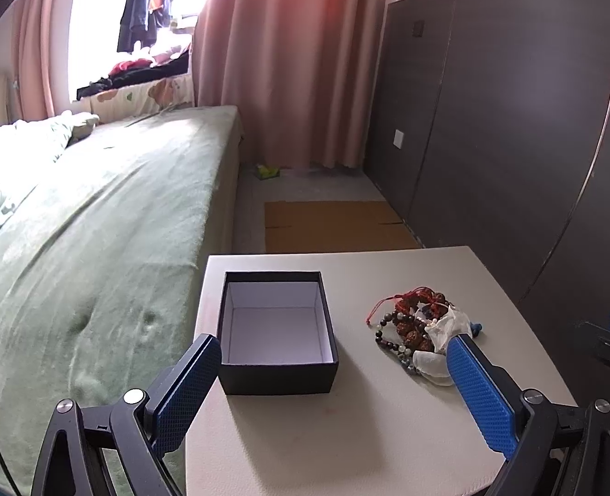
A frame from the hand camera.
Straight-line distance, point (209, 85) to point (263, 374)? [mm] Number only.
1627
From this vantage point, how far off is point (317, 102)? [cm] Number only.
147.1
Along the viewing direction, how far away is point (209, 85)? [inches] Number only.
54.0
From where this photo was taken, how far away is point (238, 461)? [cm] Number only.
18.8
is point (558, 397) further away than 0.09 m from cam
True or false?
True.
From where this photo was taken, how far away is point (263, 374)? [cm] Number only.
22.0
